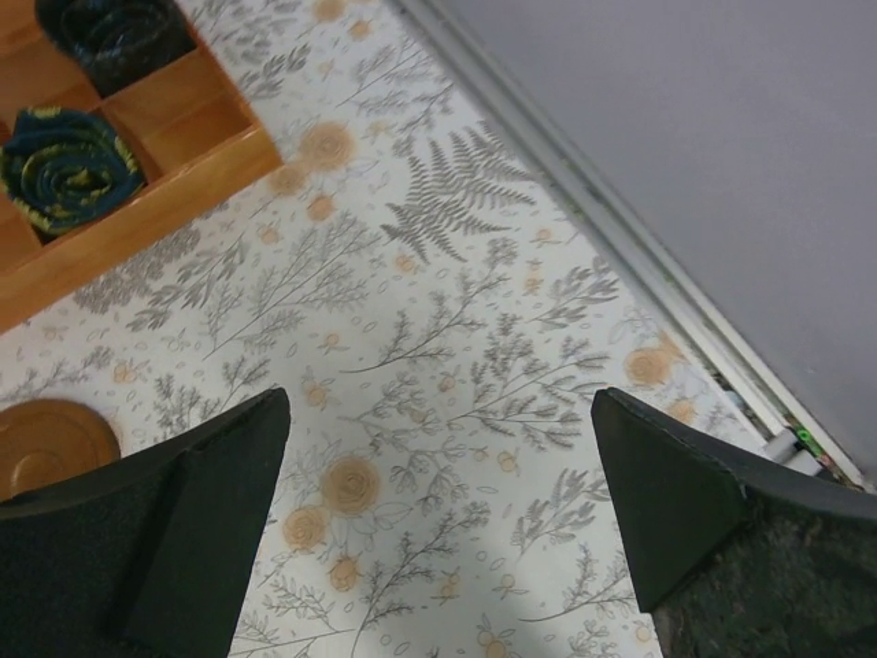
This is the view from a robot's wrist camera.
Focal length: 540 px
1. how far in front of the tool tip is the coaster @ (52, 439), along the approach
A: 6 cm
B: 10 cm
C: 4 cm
B: 10 cm
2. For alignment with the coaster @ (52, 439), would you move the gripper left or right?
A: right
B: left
B: left
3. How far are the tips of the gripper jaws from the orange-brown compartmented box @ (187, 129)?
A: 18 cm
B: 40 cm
B: 40 cm
